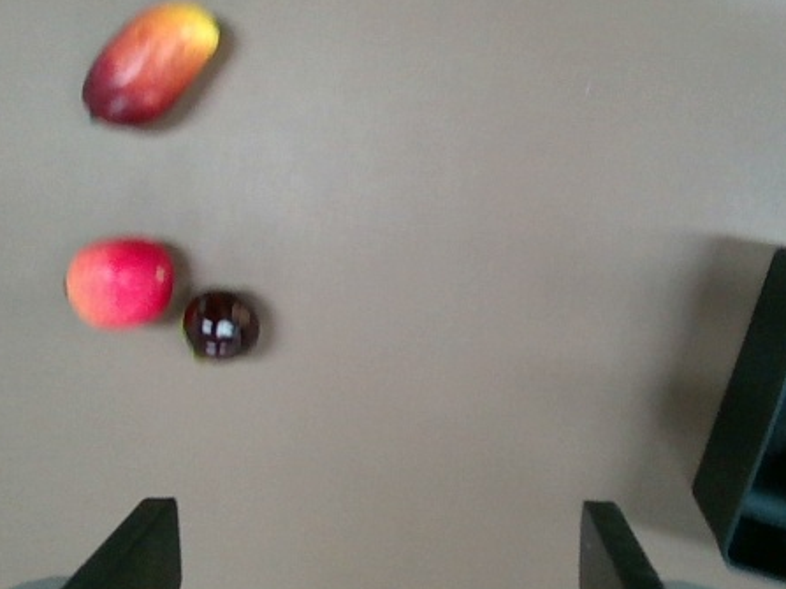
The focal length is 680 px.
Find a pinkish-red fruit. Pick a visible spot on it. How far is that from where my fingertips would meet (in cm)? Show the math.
Where the fingertips would meet: pixel (379, 535), depth ≈ 16.4 cm
Pinkish-red fruit: pixel (122, 283), depth ≈ 52.0 cm
Ahead = object depth − fingertip depth = 52.0 − 16.4 = 35.6 cm
Right of the fingertips ≈ -22.0 cm
Down from the fingertips ≈ -5.8 cm
Distance = √(ahead² + right² + down²) = √(35.6² + (-22.0)² + (-5.8)²) = 42.2 cm
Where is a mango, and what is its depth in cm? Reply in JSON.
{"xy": [152, 64], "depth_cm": 51.5}
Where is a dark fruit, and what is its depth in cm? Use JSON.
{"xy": [222, 324], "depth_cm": 53.3}
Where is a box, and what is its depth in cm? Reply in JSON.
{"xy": [767, 396], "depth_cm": 47.7}
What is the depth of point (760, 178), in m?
0.542
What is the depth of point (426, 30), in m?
0.550
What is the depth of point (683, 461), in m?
0.568
